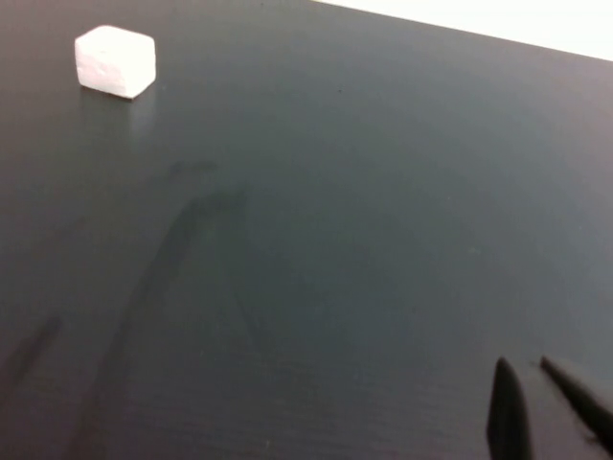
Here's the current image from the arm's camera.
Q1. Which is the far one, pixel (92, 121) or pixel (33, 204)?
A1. That's pixel (92, 121).

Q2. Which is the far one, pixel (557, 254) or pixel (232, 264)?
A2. That's pixel (557, 254).

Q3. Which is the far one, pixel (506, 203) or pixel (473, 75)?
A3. That's pixel (473, 75).

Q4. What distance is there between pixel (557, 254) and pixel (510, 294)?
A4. I'd say 4.8cm.

